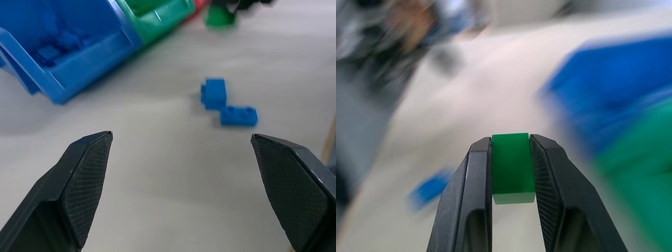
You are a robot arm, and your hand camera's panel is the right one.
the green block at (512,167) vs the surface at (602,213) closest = the surface at (602,213)
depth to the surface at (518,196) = 9 cm
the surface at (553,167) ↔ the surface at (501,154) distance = 3 cm
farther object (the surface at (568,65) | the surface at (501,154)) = the surface at (568,65)
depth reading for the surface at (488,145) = 9 cm
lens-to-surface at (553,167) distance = 7 cm
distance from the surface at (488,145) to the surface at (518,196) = 3 cm
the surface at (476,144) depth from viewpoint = 9 cm
